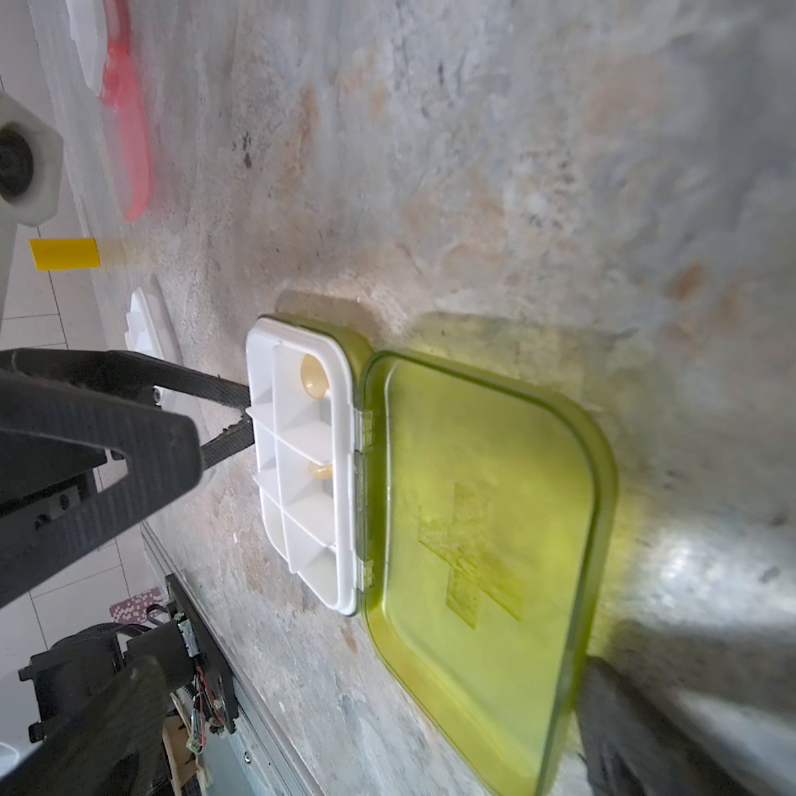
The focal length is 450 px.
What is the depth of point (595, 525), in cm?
8.8
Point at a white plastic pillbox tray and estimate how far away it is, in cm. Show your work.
Pixel: (304, 429)
Opposite edges: (298, 327), (305, 581)
Apparent span = √((305 − 298)² + (581 − 327)²) = 254 px
Actual span ≈ 9.4 cm
Depth = focal length × actual span / apparent span = 450 × 9.4 / 254 = 16.7 cm
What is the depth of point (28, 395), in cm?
9.5
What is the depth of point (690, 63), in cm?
6.4
